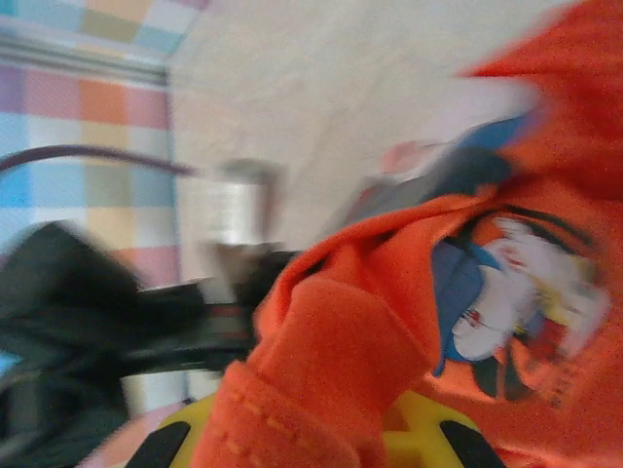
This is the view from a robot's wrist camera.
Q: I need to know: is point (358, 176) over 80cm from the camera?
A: no
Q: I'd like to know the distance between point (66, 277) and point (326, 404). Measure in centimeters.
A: 17.1cm
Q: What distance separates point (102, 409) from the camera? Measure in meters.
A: 0.234m.
